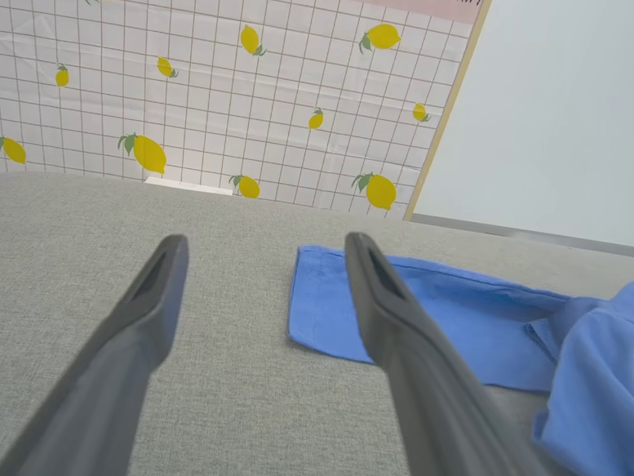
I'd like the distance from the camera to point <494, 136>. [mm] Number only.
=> 1184
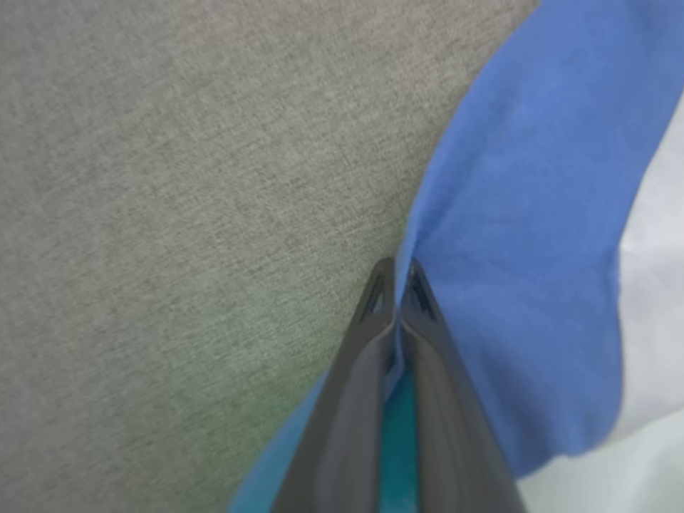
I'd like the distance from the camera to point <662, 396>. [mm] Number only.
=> 85
